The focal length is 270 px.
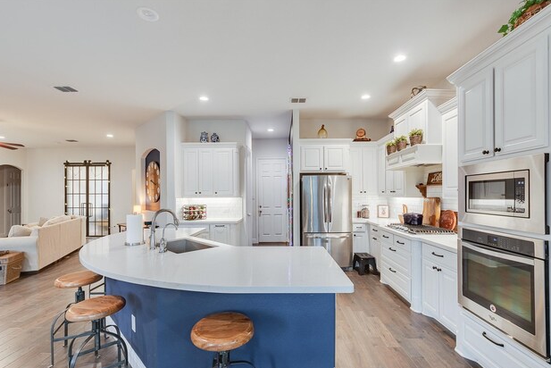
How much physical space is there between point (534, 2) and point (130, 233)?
3.44m

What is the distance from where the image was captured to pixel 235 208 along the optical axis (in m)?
5.45

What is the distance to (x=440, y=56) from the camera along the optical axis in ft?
9.42

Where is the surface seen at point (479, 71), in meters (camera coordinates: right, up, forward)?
(1.52, 0.83, 1.97)

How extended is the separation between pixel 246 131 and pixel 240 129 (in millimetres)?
209

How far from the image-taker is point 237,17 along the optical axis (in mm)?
2196

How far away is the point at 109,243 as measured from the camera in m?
2.62

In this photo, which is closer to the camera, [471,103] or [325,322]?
[325,322]

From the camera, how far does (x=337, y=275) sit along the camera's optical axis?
1.62m

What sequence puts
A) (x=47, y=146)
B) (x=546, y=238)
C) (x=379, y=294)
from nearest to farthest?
(x=546, y=238) → (x=379, y=294) → (x=47, y=146)

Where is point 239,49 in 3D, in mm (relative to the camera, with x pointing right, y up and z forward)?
(-358, 1351, 2692)

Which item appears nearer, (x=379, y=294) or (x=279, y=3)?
(x=279, y=3)

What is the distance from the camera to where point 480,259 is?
1.95 m

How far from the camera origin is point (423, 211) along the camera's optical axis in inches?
150

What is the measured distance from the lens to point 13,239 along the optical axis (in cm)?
455

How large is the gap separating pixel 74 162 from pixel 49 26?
7622 mm

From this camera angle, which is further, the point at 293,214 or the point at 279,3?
the point at 293,214

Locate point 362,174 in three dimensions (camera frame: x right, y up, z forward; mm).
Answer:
(1651, 177, 5044)

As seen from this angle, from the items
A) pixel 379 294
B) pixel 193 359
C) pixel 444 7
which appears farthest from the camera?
pixel 379 294

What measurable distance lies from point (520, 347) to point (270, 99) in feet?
12.6

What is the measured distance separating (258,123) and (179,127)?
5.36 feet

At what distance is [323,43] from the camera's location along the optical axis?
258 cm

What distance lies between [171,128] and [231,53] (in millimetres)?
2510
